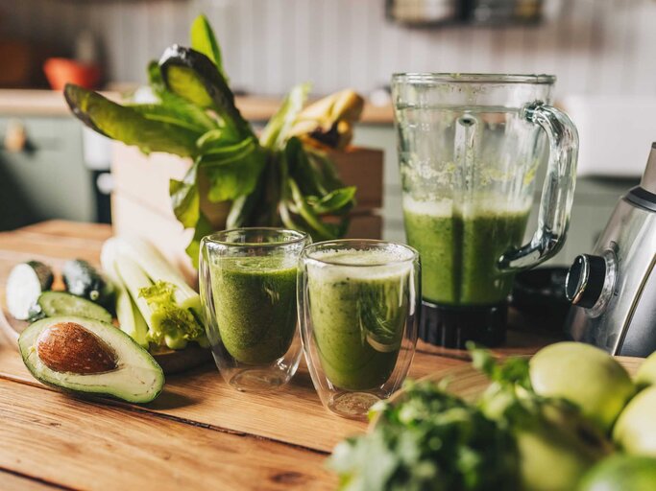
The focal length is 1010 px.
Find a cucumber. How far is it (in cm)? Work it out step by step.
Pixel: (70, 306)
Endpoints: (37, 301), (110, 314)
Apparent size = √((110 - 37)² + (314 - 301)²) = 74 px
Physical size ≈ 6.6 cm
Depth = focal length × physical size / apparent size = 1010 × 6.6 / 74 = 90.1 cm
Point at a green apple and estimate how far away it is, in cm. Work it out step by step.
Pixel: (583, 380)
Endpoints: (534, 356), (625, 402)
Apparent size = √((625 - 534)² + (402 - 356)²) = 102 px
Physical size ≈ 6.7 cm
Depth = focal length × physical size / apparent size = 1010 × 6.7 / 102 = 66.3 cm
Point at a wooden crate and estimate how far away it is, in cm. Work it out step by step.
Pixel: (169, 233)
Endpoints: (111, 202), (380, 191)
Apparent size = √((380 - 111)² + (202 - 191)²) = 269 px
Physical size ≈ 30.0 cm
Depth = focal length × physical size / apparent size = 1010 × 30.0 / 269 = 112.6 cm
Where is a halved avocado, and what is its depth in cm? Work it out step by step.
Pixel: (89, 360)
Endpoints: (20, 337), (162, 383)
Apparent size = √((162 - 20)² + (383 - 337)²) = 149 px
Physical size ≈ 11.5 cm
Depth = focal length × physical size / apparent size = 1010 × 11.5 / 149 = 78.0 cm
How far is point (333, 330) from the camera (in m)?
0.758
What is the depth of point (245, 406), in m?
0.779
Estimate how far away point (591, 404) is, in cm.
65.0
